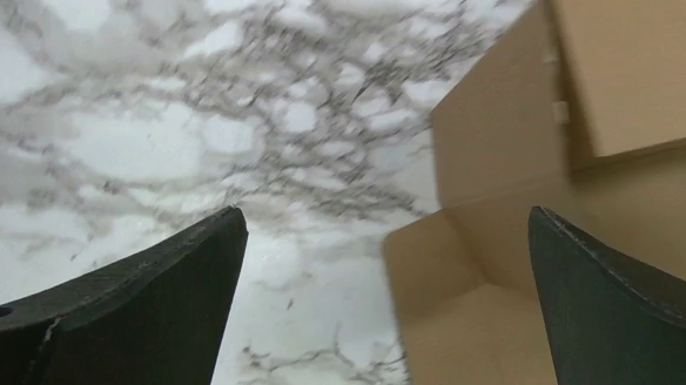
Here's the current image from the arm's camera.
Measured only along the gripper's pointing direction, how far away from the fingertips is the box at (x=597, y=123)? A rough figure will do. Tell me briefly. Looks like 0.03 meters.
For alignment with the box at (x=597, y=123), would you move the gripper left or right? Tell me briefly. right
